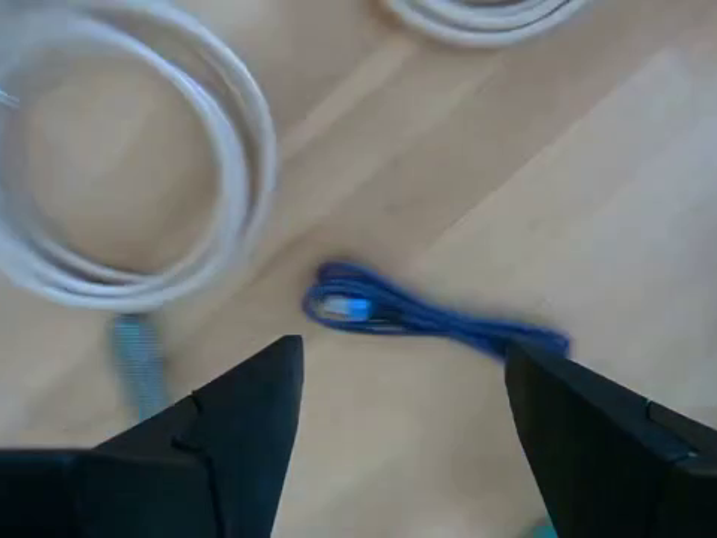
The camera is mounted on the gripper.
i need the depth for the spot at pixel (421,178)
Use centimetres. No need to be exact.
26 cm.
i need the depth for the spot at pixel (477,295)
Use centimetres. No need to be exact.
28 cm.
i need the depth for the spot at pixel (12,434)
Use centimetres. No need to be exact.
27 cm.
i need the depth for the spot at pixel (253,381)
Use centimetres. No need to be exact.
8 cm.
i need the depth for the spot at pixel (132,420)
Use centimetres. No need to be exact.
28 cm.
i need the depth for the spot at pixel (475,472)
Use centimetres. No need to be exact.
32 cm.
